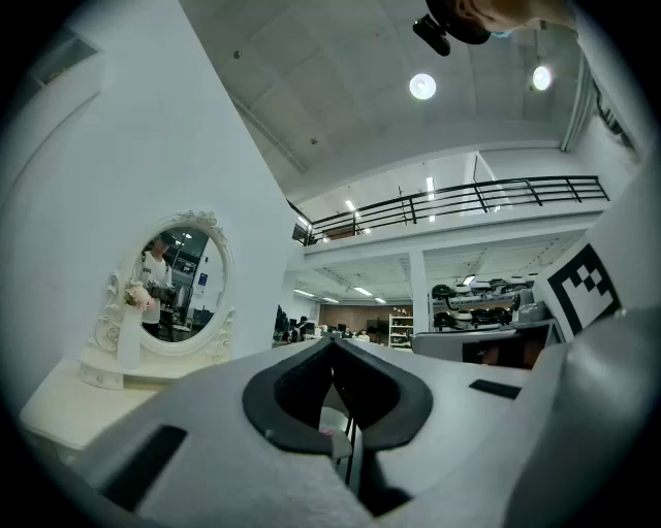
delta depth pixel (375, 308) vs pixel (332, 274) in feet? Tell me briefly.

Measured from the camera, pixel (375, 308) sits behind pixel (332, 274) by 6.5 feet.

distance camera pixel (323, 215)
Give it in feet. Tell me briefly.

From the lens, pixel (323, 215) is about 18.7 feet away.

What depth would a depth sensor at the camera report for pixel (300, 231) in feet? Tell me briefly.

Pixel (300, 231) lies at roughly 12.7 feet from the camera.

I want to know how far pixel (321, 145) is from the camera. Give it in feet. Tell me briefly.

From the lens, pixel (321, 145) is about 12.8 feet away.

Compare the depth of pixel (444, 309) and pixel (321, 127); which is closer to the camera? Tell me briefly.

Looking at pixel (444, 309) and pixel (321, 127), the camera sits closer to pixel (444, 309).

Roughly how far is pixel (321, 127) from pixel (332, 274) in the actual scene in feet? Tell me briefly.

Pixel (332, 274) lies at a distance from pixel (321, 127) of about 13.6 feet.

